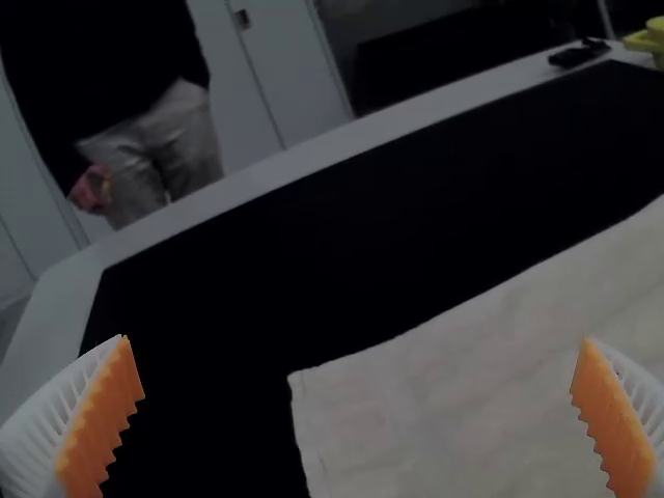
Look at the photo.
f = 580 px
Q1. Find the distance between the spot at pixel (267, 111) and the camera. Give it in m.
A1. 3.50 meters.

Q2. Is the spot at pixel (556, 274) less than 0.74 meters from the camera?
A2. Yep.

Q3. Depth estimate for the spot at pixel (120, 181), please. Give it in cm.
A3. 130 centimeters.

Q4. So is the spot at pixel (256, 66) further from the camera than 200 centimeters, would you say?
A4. Yep.

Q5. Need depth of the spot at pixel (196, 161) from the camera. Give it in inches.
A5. 54 inches.

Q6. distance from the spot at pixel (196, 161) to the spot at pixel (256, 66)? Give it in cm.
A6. 220 centimeters.

